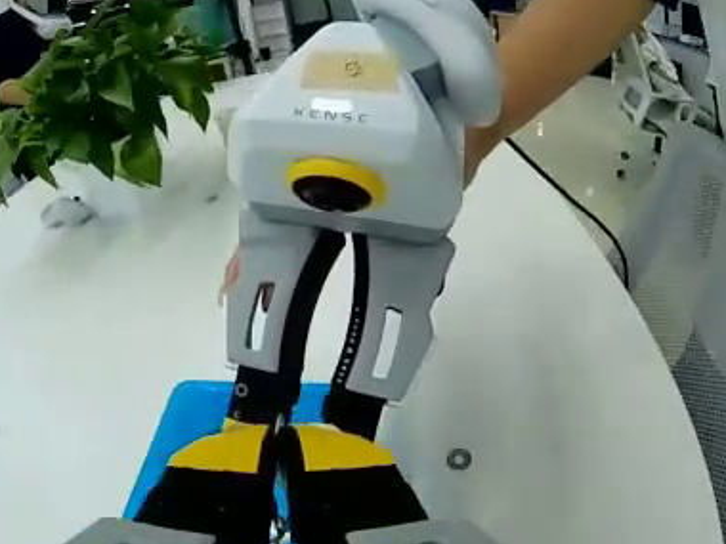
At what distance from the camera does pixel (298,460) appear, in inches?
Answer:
Its depth is about 3.7 inches.
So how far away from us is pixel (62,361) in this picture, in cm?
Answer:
Approximately 30.4 centimetres.
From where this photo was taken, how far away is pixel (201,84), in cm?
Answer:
About 47.9 centimetres from the camera.
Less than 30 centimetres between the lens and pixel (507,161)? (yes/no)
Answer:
no
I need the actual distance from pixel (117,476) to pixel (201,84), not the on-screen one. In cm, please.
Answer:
About 48.8 centimetres.
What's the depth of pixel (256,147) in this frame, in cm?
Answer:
About 10.2 centimetres.
